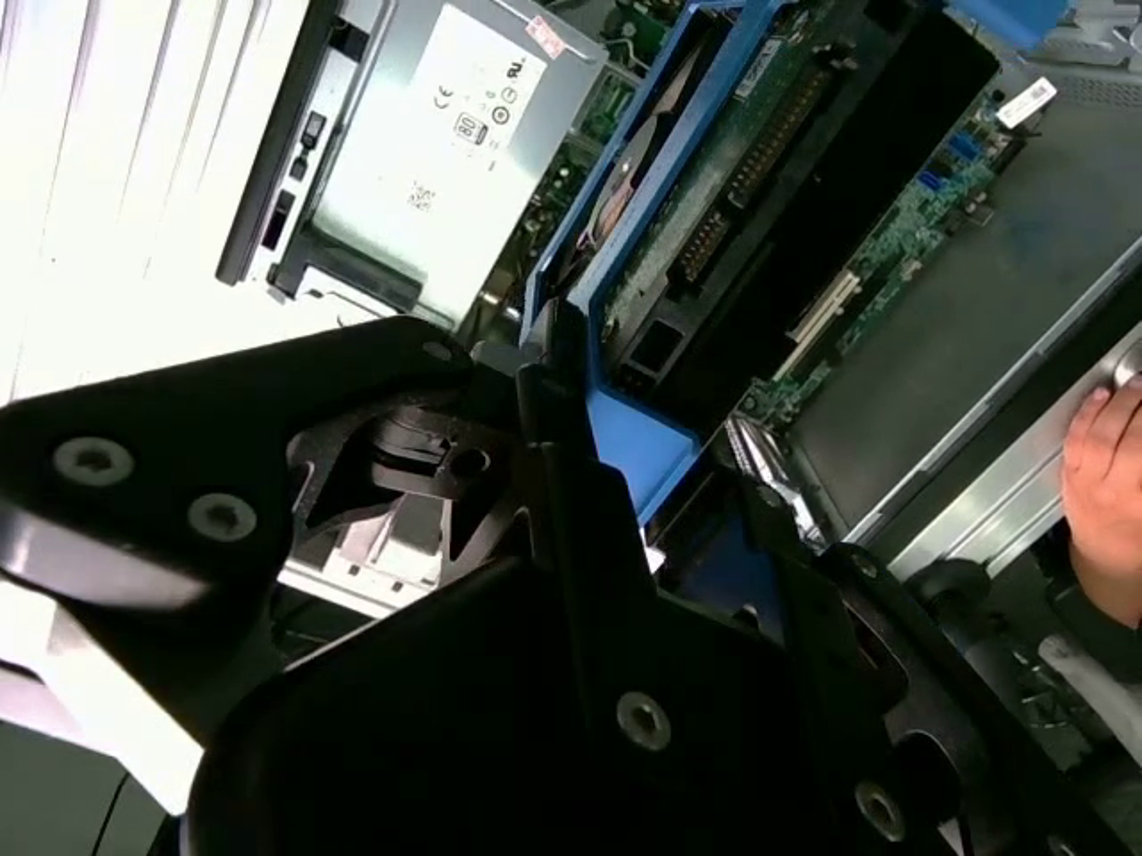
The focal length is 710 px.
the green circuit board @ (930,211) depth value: 43.8 centimetres.
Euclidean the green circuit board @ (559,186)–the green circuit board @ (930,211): 23.3 centimetres.
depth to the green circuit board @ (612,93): 39.9 centimetres.
